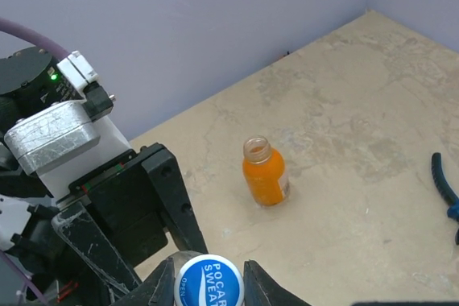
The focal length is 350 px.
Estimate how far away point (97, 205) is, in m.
0.232
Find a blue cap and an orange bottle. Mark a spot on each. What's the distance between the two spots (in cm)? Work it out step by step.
Blue cap: at (211, 287), depth ≈ 12.9 cm
Orange bottle: at (265, 171), depth ≈ 50.3 cm
Difference in the image plane ≈ 9.1 cm
Depth difference = 50.3 − 12.9 = 37.4 cm
Total distance = √(difference in the image plane² + depth difference²) = √(9.1² + 37.4²) = 38.5 cm
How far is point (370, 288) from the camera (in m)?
0.443
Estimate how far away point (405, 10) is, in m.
0.704
